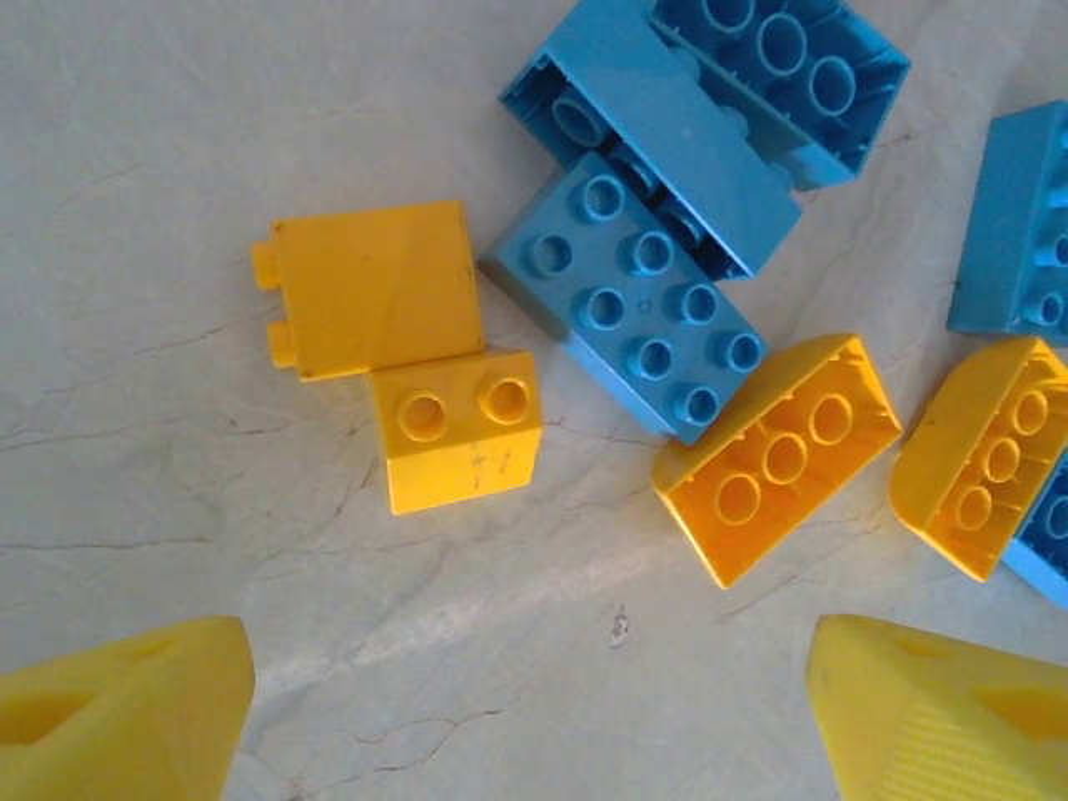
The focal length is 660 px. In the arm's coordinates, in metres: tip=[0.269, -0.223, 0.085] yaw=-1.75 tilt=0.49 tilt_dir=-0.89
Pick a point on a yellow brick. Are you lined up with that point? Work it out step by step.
Yellow brick: at (458, 418)
Spot straight below the gripper: (434, 527)
Gap right in the image ≈ -0.001 m
Gap up in the image ≈ 0.029 m
Image right, in the arm's axes = (cos(yaw), sin(yaw)) = (cos(-1.75), sin(-1.75)) = (-0.178, -0.984)
Image up, in the arm's axes = (-sin(yaw), cos(yaw)) = (0.984, -0.178)
Move = gap right * image right + gap up * image up = -0.001 * (-0.178, -0.984) + 0.029 * (0.984, -0.178) = (0.029, -0.004) m
New position = tip + move = (0.269, -0.223) + (0.029, -0.004) = (0.298, -0.227) m
Length of the move = sqrt(0.029^2 + (-0.004)^2) = 0.029 m
Lined up (within 0.02 m)? 0.029 >= 0.02, so no
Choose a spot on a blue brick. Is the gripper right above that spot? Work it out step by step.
Blue brick: at (606, 90)
Spot straight below the gripper: (434, 527)
Gap right in the image ≈ 0.027 m
Gap up in the image ≈ 0.091 m
Image right, in the arm's axes = (cos(yaw), sin(yaw)) = (cos(-1.75), sin(-1.75)) = (-0.178, -0.984)
Image up, in the arm's axes = (-sin(yaw), cos(yaw)) = (0.984, -0.178)
Move = gap right * image right + gap up * image up = 0.027 * (-0.178, -0.984) + 0.091 * (0.984, -0.178) = (0.085, -0.043) m
New position = tip + move = (0.269, -0.223) + (0.085, -0.043) = (0.354, -0.266) m
Length of the move = sqrt(0.085^2 + (-0.043)^2) = 0.095 m
Lined up (within 0.02 m)? 0.095 >= 0.02, so no
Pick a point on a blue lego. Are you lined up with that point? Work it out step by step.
Blue lego: at (1013, 262)
Spot straight below the gripper: (434, 527)
Gap right in the image ≈ 0.160 m
Gap up in the image ≈ 0.065 m
Image right, in the arm's axes = (cos(yaw), sin(yaw)) = (cos(-1.75), sin(-1.75)) = (-0.178, -0.984)
Image up, in the arm's axes = (-sin(yaw), cos(yaw)) = (0.984, -0.178)
Move = gap right * image right + gap up * image up = 0.160 * (-0.178, -0.984) + 0.065 * (0.984, -0.178) = (0.035, -0.169) m
New position = tip + move = (0.269, -0.223) + (0.035, -0.169) = (0.304, -0.392) m
Length of the move = sqrt(0.035^2 + (-0.169)^2) = 0.173 m
Lined up (within 0.02 m)? 0.173 >= 0.02, so no
